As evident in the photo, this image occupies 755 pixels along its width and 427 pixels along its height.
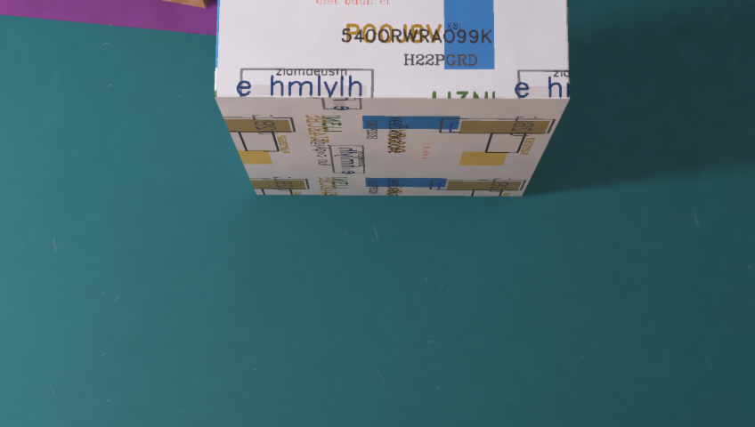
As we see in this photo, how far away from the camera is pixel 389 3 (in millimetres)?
633

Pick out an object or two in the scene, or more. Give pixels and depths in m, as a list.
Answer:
- box (392, 93): 0.623 m

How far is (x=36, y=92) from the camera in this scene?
2.793ft

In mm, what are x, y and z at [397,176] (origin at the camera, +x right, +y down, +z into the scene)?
(12, -23, 783)

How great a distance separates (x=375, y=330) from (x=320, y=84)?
23.9cm

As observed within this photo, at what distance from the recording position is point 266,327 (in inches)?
32.21

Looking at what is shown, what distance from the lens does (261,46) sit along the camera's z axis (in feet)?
2.06

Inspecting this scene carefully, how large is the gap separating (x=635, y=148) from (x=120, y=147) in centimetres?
34.0

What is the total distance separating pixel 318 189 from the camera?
0.82 meters

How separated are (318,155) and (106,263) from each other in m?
0.18

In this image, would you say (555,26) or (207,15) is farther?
(207,15)

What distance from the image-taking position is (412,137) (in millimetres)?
694

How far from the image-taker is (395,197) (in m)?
0.84

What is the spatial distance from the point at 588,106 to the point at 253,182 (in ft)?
0.75

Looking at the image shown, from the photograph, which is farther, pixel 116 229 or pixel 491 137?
pixel 116 229

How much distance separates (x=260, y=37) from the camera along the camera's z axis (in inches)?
24.76

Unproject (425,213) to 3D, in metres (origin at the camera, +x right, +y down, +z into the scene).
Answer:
(0.031, 0.000, 0.834)

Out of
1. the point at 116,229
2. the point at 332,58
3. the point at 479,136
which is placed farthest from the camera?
the point at 116,229
